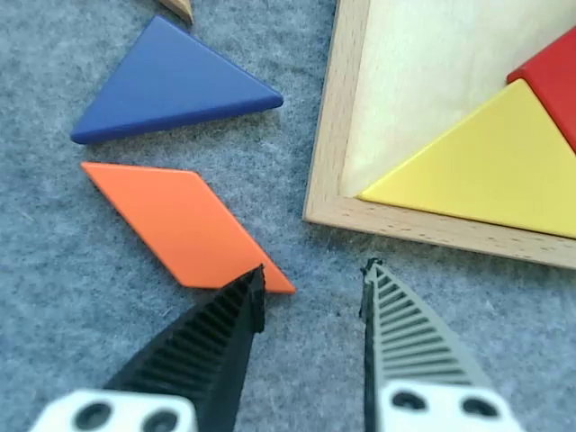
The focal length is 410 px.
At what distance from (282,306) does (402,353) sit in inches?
2.21

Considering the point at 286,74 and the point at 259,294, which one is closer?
the point at 259,294

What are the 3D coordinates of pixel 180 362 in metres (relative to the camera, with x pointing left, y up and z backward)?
(0.023, -0.031, -0.089)

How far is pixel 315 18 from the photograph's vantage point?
13.8 centimetres

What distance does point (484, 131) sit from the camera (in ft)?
0.427

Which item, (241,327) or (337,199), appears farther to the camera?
(337,199)

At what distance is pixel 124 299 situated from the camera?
0.127 metres

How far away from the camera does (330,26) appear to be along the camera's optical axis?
0.455ft

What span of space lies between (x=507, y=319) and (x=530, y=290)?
13 millimetres

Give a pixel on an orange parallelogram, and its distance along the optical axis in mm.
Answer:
[181, 226], 122 mm

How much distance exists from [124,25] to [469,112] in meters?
0.118

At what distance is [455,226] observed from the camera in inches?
5.04

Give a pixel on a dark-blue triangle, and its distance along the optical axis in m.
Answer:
(172,85), 0.123 m

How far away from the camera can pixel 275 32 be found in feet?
0.449

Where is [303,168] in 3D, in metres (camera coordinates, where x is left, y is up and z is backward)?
(-0.005, 0.016, -0.135)

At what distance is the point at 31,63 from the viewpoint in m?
0.129

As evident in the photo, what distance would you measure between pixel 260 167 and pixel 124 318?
0.209ft

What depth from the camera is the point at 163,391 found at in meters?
0.081
